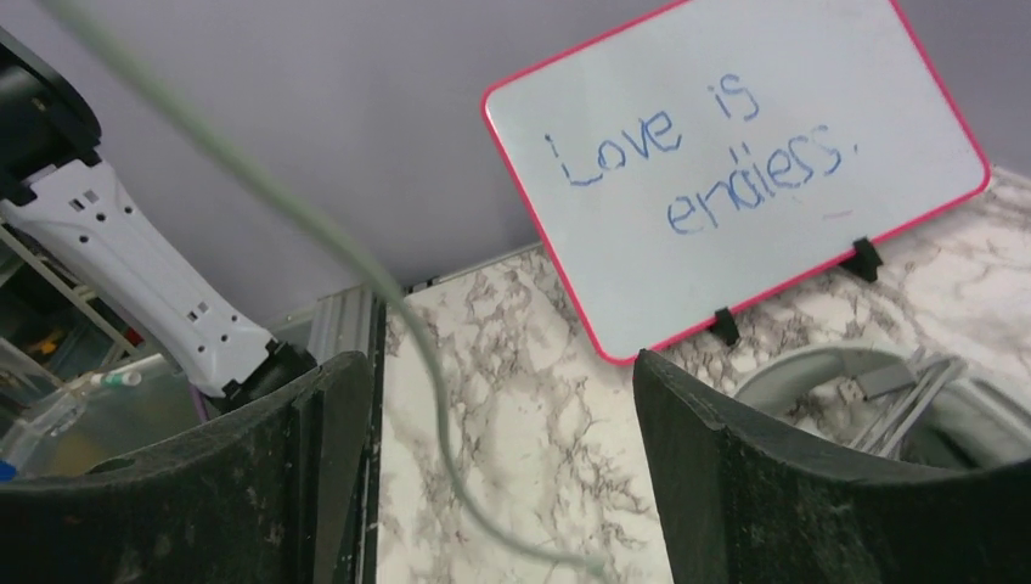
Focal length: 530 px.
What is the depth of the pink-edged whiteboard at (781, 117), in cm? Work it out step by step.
Actual span ≈ 41.9 cm
Edge pixels: (541, 234), (922, 50)
Span in pixels = √((922 - 541)² + (234 - 50)²) = 423 px
Depth = focal length × actual span / span in pixels = 530 × 41.9 / 423 = 52.5 cm
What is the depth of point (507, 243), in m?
0.778
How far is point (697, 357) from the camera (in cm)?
49.9
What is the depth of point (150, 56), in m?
0.575
